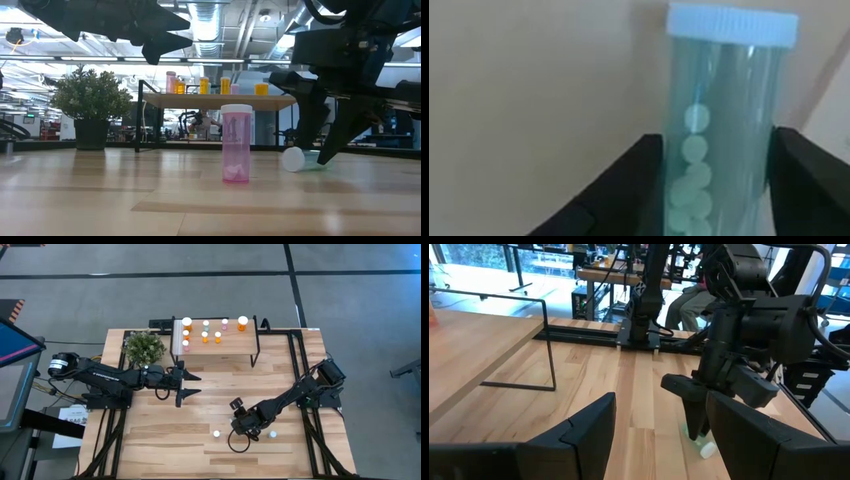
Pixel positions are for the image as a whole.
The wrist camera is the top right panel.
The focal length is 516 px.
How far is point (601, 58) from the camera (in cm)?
11.0
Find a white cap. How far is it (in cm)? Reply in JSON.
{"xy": [731, 24], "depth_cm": 10.3}
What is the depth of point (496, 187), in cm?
10.5
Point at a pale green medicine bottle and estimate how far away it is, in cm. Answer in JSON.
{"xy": [718, 121], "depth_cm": 11.0}
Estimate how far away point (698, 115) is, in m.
0.109
